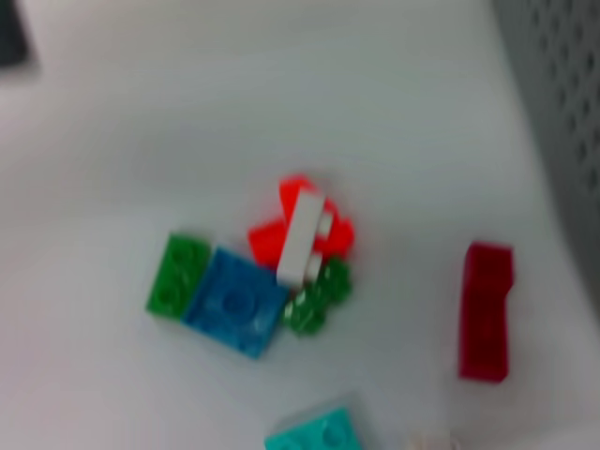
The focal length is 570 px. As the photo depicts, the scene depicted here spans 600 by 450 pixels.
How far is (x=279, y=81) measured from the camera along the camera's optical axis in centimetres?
25.0

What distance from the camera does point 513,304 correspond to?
224 millimetres

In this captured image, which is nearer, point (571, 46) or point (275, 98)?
point (571, 46)

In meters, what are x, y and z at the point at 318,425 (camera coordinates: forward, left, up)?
(0.203, -0.004, -0.070)

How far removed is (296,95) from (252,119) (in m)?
0.022

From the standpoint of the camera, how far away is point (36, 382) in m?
0.218

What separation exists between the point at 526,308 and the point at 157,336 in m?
0.144

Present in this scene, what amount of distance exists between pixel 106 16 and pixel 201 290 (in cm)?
13.7

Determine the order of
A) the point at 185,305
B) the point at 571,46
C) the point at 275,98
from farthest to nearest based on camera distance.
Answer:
the point at 275,98 → the point at 185,305 → the point at 571,46

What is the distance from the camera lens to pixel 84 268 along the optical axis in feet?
0.753

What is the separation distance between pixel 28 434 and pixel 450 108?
0.212 m

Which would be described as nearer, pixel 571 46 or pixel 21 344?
pixel 571 46

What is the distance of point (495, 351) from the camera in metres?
0.208

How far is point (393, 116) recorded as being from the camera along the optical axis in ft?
0.805

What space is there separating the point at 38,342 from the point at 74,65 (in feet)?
0.395

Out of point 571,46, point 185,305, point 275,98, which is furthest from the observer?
point 275,98

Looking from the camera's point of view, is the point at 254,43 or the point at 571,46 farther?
the point at 254,43

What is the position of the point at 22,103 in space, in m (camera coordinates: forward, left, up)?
(0.249, 0.123, 0.054)

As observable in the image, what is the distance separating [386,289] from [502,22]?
11.2 cm

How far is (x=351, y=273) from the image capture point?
0.746 feet

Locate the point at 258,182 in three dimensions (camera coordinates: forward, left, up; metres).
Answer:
(0.238, 0.020, 0.019)

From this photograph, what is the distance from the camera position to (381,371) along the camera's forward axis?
0.712 ft

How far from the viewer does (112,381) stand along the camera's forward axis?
8.56 inches
